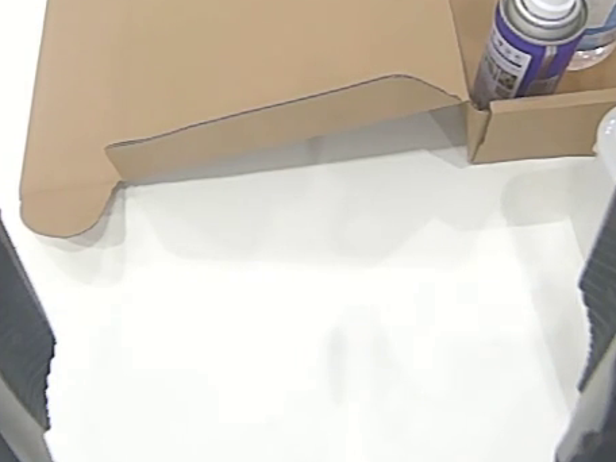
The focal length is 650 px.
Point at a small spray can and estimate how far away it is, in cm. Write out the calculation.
Location: (542, 12)
Edges: (493, 27), (573, 51)
Span in pixels = √((573 − 493)² + (51 − 27)²) = 84 px
Physical span ≈ 4.0 cm
Depth = focal length × physical span ÷ span in pixels = 650 × 4.0 ÷ 84 = 31.0 cm
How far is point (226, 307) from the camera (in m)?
0.359
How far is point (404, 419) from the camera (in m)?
0.325
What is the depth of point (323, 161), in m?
0.392
